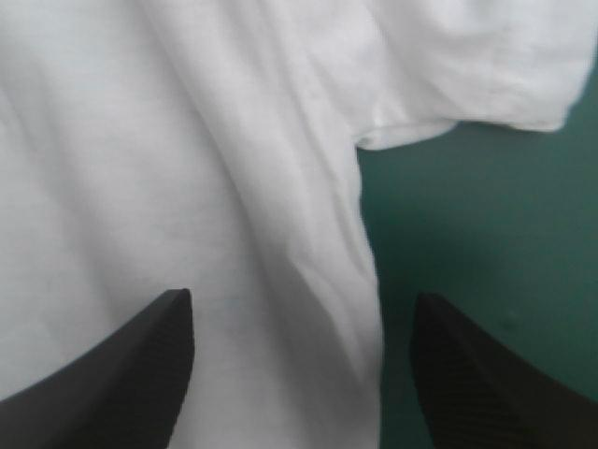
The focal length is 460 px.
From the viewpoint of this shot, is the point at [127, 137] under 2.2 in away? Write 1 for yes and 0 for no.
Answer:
0
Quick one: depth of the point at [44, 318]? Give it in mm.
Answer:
roughly 139 mm
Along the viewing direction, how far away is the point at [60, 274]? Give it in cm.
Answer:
roughly 14 cm
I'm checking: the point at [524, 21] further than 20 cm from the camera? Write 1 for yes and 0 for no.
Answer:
0
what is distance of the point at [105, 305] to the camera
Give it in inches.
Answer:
roughly 5 in
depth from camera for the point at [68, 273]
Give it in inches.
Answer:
roughly 5 in
